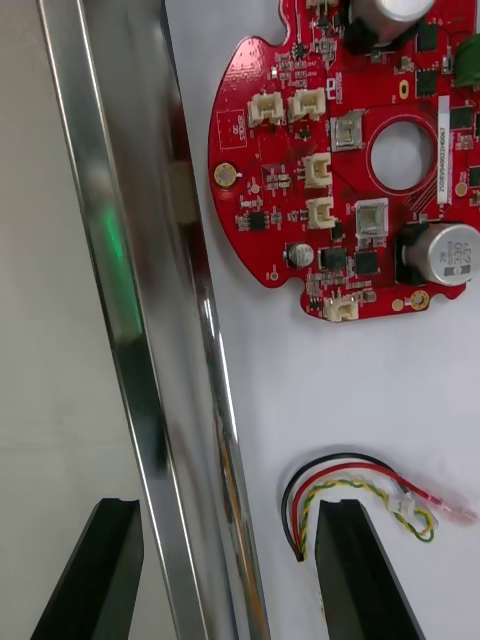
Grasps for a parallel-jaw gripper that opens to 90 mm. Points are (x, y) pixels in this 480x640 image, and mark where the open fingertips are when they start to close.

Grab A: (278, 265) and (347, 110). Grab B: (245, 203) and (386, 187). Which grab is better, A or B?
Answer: B

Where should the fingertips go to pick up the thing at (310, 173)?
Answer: [[265, 198], [367, 187]]

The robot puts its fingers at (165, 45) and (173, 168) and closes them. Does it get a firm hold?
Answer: No

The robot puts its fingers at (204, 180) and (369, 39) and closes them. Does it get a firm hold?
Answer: No

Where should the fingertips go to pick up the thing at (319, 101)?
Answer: [[215, 110], [353, 112]]

